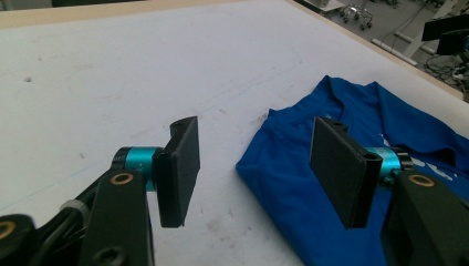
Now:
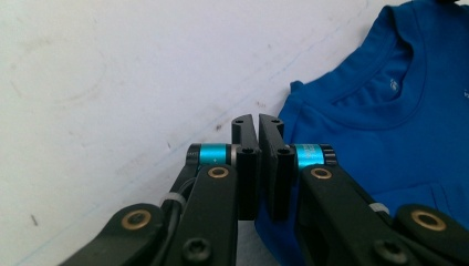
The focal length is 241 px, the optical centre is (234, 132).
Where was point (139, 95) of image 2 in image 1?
[146, 100]
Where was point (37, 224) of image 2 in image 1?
[82, 158]
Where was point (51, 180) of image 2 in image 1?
[91, 137]
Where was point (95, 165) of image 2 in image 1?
[118, 132]
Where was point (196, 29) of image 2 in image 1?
[184, 67]
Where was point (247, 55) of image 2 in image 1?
[216, 84]
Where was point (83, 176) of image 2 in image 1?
[110, 137]
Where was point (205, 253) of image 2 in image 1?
on the gripper
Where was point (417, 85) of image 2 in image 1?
[325, 109]
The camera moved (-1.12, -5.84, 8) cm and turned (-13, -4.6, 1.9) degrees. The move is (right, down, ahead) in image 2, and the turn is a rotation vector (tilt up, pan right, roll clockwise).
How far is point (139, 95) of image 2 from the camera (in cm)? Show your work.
Match in image 1: (146, 100)
Lens distortion: small
With the camera's turn undone = (146, 100) rotated by (13, 4.6, -1.9) degrees = (161, 46)
Parallax in y = 46 - 95 = -49 px
Pixels from centre = 46 - 132 = -86 px
Depth = (focal length * move down - pixels from centre * move ahead) / parallax = (241 * (-5.84) - (-86) * 8) / (-49) = (-1407.44 - (-688)) / (-49) = -719.44 / (-49) = 14.7 cm
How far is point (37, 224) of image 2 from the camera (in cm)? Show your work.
Match in image 1: (82, 158)
Lens distortion: small
With the camera's turn undone = (82, 158) rotated by (13, 4.6, -1.9) degrees = (108, 108)
Parallax in y = 108 - 224 = -116 px
Pixels from centre = 108 - 132 = -24 px
Depth = (focal length * move down - pixels from centre * move ahead) / parallax = (241 * (-5.84) - (-24) * 8) / (-116) = (-1407.44 - (-192)) / (-116) = -1215.44 / (-116) = 10.5 cm
